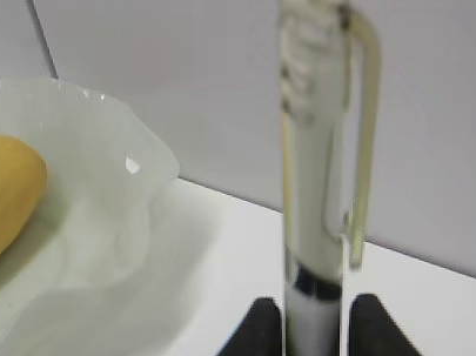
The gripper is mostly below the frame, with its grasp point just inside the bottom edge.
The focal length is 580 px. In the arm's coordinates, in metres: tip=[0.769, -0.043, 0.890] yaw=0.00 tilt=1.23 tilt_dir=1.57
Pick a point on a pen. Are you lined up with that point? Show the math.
Pen: pixel (316, 257)
Where the gripper would land if lowered vertically: (317, 343)
Error right in the picture ~ 0.000 m
Error up in the picture ~ 0.000 m
Picture right, in the arm's axes = (cos(yaw), sin(yaw)) = (cos(0.00), sin(0.00)) = (1.000, 0.000)
Picture up, in the arm's axes = (-sin(yaw), cos(yaw)) = (0.000, 1.000)
Move = error right * picture right + error up * picture up = 0.000 * (1.000, 0.000) + 0.000 * (0.000, 1.000) = (0.000, 0.000) m
New position = tip + move = (0.769, -0.043) + (0.000, 0.000) = (0.769, -0.043) m
Distance to move = sqrt(0.000**2 + 0.000**2) = 0.000 m
Lined up (within 0.02 m)? 0.000 < 0.02, so yes
